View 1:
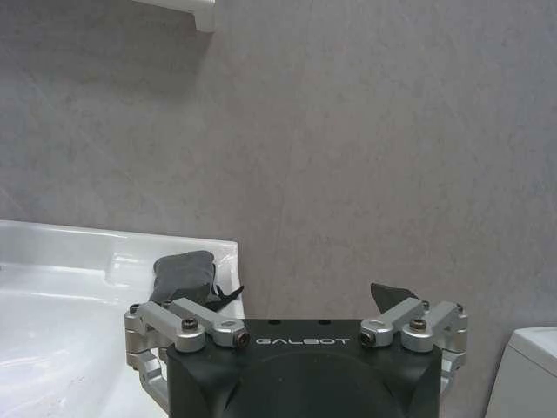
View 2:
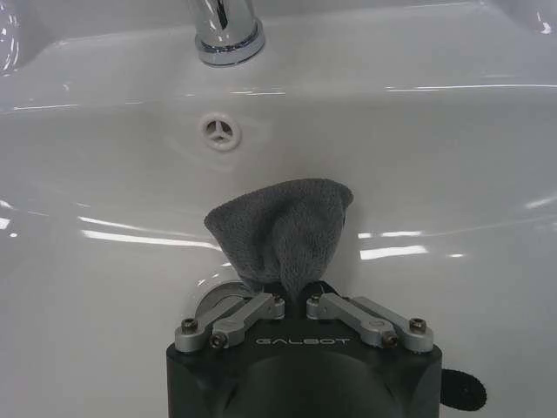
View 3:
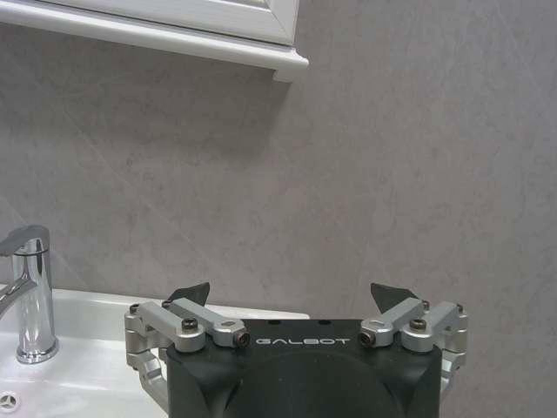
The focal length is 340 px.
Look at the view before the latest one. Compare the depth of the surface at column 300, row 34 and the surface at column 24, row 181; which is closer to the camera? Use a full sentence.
Checking the surface at column 300, row 34 against the surface at column 24, row 181, the one with less depth is the surface at column 300, row 34.
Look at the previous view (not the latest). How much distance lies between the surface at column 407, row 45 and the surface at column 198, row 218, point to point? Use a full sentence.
The Euclidean distance from the surface at column 407, row 45 to the surface at column 198, row 218 measures 19.5 centimetres.
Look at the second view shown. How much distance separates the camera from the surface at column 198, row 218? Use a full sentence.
The camera is separated from the surface at column 198, row 218 by 27.8 centimetres.
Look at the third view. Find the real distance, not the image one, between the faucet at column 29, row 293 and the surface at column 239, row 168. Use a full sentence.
The distance separating the faucet at column 29, row 293 and the surface at column 239, row 168 is roughly 32.9 centimetres.
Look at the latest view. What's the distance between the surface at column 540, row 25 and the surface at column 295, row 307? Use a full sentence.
The vector from the surface at column 540, row 25 to the surface at column 295, row 307 has a length of 57.7 centimetres.
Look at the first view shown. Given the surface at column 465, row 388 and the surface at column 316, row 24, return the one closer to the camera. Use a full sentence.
Of the surface at column 465, row 388 and the surface at column 316, row 24, the lower depth value goes to the surface at column 316, row 24.
